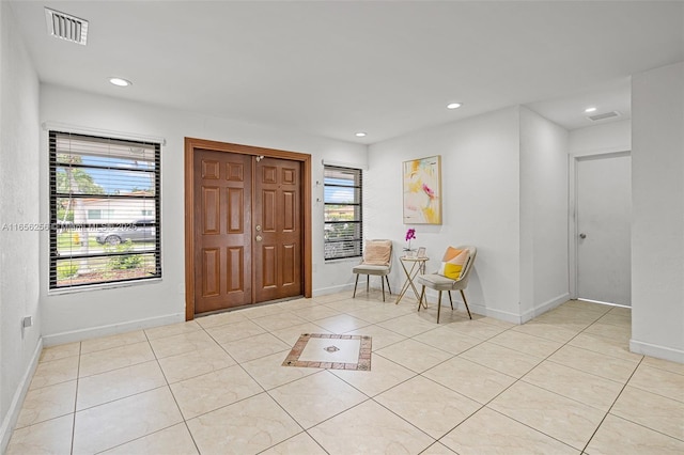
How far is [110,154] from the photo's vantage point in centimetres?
350

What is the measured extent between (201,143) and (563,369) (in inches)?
170

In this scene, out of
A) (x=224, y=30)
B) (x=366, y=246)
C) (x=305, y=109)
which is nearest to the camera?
(x=224, y=30)

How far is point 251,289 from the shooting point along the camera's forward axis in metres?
4.63

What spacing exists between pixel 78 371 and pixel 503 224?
4.35 metres

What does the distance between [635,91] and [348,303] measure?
3815 millimetres

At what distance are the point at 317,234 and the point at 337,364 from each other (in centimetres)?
263

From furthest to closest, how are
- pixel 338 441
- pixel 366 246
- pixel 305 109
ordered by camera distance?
1. pixel 366 246
2. pixel 305 109
3. pixel 338 441

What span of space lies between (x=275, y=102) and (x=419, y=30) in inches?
72.5

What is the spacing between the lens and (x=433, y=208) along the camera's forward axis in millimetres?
4656

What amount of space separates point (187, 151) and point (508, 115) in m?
3.75

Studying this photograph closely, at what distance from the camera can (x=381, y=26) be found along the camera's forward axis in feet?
7.31

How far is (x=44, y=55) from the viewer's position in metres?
2.58

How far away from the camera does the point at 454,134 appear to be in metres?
4.41

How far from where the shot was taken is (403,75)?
2.99 m

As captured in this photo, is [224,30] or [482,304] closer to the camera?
[224,30]

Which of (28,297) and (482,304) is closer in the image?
(28,297)

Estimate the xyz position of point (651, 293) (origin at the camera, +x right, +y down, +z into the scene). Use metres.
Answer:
(2.69, 0.57, 2.91)

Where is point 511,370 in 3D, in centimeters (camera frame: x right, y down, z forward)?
(135, 113, 266)

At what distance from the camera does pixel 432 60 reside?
2709 millimetres

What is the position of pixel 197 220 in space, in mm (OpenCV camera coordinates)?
(-1797, -86, 4156)

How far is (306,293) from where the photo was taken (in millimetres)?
5059
